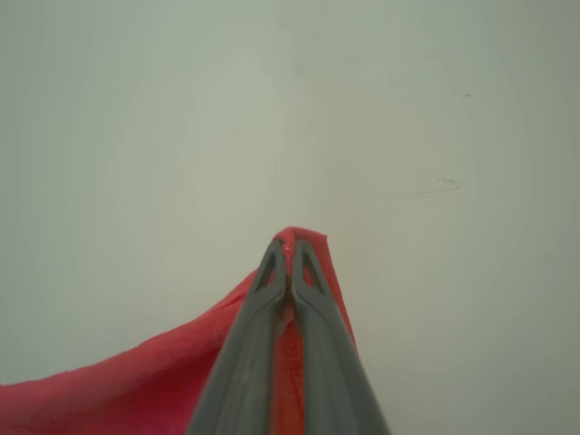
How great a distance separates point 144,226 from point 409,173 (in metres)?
0.343

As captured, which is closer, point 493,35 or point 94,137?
point 493,35

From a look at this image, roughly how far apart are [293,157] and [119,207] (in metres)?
0.238

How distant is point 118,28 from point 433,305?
0.543 metres

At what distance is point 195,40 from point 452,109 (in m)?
0.335

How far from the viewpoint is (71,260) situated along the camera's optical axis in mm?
411

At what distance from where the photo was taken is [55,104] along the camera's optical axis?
399mm

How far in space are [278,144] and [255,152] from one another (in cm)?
3.1

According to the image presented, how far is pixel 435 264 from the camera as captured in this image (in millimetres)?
334

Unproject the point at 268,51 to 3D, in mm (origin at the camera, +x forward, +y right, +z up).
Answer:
(382, -28, 215)

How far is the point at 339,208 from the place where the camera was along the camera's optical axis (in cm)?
37.5

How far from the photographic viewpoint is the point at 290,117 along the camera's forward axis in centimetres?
37.3

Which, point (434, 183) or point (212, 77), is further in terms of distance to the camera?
point (212, 77)

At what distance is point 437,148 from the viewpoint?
13.27 inches

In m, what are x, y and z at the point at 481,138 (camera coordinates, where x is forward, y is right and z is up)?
(0.323, 0.214, 0.088)

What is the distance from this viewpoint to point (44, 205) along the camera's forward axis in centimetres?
40.7

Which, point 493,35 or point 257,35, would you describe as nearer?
point 493,35

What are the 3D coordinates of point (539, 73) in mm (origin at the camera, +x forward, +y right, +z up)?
(307, 273, 158)

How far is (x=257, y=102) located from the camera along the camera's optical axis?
377mm

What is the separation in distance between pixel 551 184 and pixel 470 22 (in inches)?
8.10

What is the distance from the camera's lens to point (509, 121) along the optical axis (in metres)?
0.315
